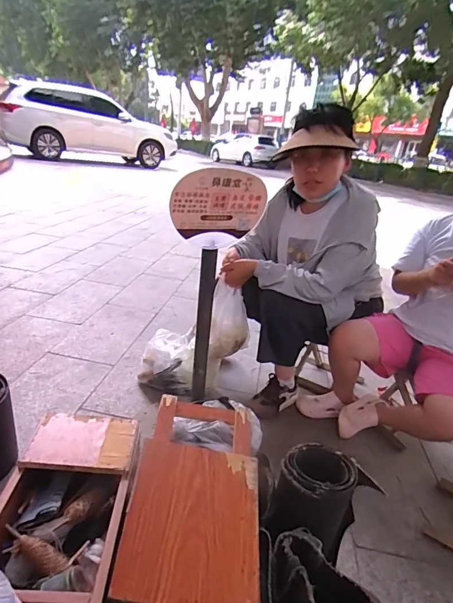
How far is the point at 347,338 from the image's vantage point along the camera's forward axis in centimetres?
112.0

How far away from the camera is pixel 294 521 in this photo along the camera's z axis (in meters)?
0.701

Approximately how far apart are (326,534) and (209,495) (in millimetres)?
258

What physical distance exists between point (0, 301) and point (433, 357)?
1807 mm

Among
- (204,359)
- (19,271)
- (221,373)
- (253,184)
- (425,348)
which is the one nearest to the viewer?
(253,184)

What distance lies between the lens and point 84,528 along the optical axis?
0.724 meters

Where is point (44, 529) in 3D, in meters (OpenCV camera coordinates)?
(-0.354, 0.442, 0.691)

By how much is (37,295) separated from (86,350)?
0.607 m

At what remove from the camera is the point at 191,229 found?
0.880 m

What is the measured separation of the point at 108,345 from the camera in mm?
1551

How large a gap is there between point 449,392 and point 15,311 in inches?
68.28

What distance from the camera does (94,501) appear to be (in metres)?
0.757

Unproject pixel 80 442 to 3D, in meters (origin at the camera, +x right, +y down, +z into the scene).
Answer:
(-0.328, 0.316, 0.822)

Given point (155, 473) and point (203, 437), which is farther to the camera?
point (203, 437)

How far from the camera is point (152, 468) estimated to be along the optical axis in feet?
2.180

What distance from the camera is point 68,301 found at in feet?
6.124

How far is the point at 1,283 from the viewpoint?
2.064m

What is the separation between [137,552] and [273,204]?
3.410ft

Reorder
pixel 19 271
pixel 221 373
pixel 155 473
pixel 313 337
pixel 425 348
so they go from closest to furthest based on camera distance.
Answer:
pixel 155 473 → pixel 425 348 → pixel 313 337 → pixel 221 373 → pixel 19 271

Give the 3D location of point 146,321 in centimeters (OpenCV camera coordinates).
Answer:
(-37.1, 9.8, 176.5)

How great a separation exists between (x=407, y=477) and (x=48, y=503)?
3.180 ft

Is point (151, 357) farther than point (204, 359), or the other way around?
point (151, 357)

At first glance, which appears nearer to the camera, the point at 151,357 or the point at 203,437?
the point at 203,437
